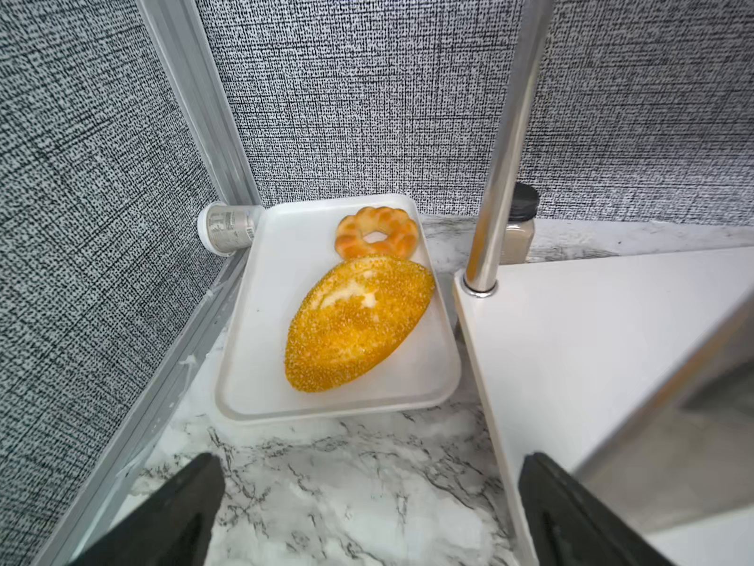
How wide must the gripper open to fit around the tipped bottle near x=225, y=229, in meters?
Approx. 0.075 meters.
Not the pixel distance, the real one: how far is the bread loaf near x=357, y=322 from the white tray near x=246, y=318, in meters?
Approx. 0.139 meters.
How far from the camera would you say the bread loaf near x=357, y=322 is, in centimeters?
Approx. 26.4 centimeters.
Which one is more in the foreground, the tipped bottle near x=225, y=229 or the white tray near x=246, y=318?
The white tray.
